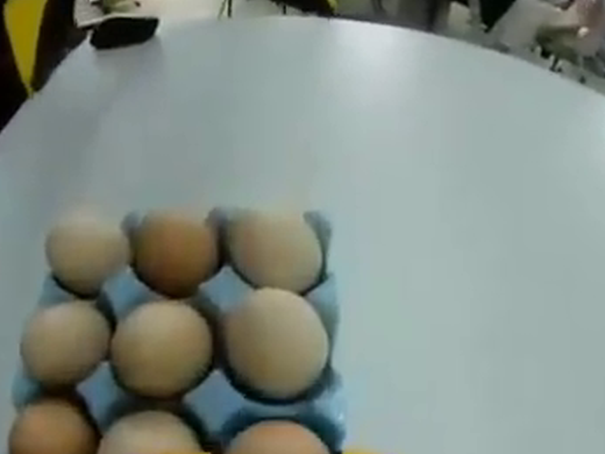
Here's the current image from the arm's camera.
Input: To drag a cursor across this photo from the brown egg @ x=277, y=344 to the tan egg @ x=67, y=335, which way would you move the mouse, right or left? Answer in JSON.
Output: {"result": "left"}
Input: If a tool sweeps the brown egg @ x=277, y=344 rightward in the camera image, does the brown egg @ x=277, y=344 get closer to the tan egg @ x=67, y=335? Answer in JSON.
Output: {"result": "no"}
